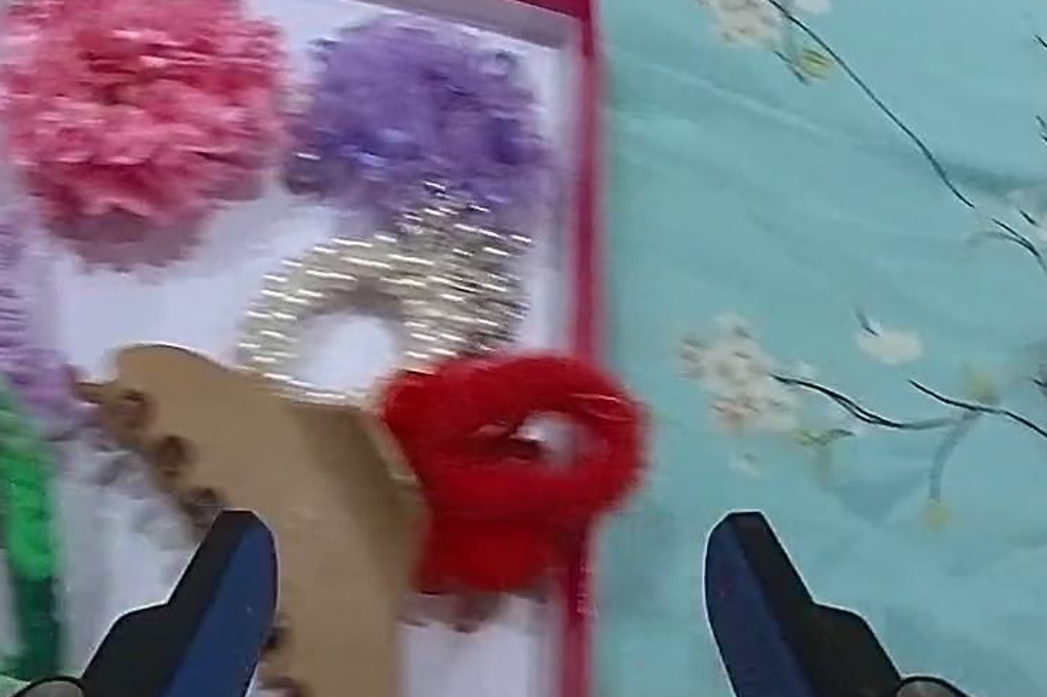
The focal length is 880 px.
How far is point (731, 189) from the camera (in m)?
0.317
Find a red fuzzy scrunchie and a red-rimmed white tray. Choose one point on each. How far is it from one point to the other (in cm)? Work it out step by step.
Red fuzzy scrunchie: pixel (518, 453), depth ~ 20.6 cm
Red-rimmed white tray: pixel (585, 168), depth ~ 26.5 cm
Offset across the image ~ 8.0 cm
Depth offset = 26.5 - 20.6 = 5.9 cm
Total distance = sqrt(offset across the image**2 + depth offset**2) = sqrt(8.0**2 + 5.9**2) = 9.9 cm
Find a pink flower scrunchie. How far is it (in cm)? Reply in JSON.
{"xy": [134, 111], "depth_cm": 22.3}
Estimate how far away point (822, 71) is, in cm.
36.1
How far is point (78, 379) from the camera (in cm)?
19.8
